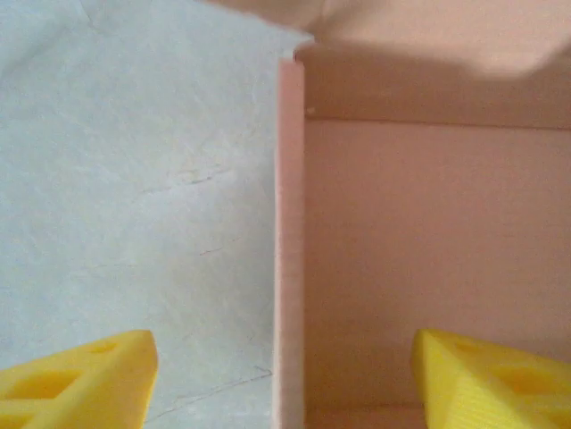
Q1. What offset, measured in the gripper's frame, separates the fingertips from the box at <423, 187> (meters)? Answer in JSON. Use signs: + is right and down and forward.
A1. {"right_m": 0.054, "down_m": -0.023, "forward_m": 0.057}

